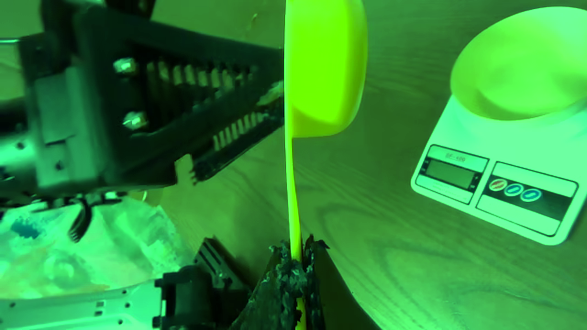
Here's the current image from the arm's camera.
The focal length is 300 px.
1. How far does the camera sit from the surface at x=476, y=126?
12.5 in
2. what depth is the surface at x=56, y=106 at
4.3 in
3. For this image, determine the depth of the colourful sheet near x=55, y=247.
31.6 in
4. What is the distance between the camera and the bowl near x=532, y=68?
11.9 in
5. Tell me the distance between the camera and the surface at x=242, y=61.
5.0 in
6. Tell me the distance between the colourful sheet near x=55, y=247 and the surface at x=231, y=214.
22.0 in
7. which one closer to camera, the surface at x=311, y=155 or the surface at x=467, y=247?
the surface at x=467, y=247
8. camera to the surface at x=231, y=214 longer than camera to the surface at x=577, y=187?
yes
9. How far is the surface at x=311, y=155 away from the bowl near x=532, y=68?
12.8 in
